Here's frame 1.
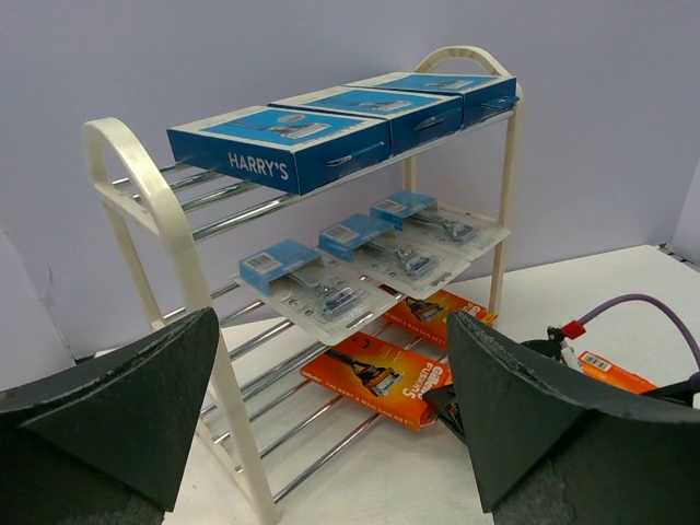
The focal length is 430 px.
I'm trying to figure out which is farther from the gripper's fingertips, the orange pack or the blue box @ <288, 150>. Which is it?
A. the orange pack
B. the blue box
A. the orange pack
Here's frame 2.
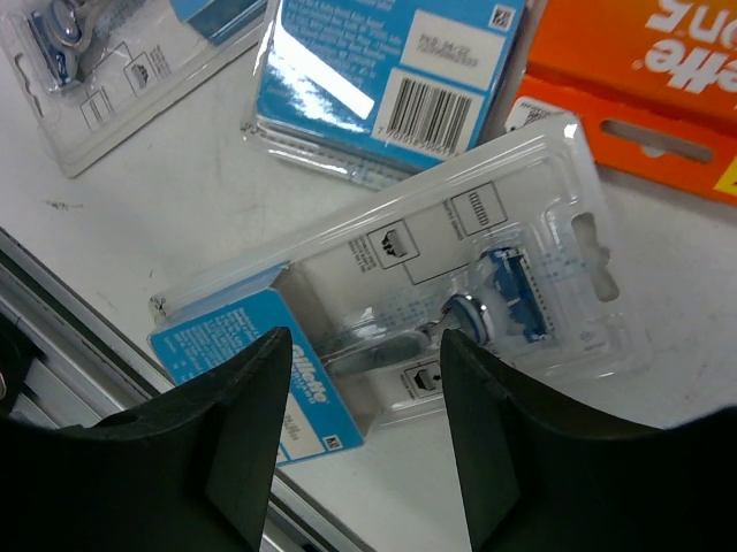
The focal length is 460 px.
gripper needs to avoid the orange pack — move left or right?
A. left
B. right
A. left
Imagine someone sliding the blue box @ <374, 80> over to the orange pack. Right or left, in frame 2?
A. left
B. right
B. right
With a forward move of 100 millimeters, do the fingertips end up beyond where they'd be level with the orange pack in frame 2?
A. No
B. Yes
B. Yes
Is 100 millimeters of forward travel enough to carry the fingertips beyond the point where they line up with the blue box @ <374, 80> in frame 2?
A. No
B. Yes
B. Yes
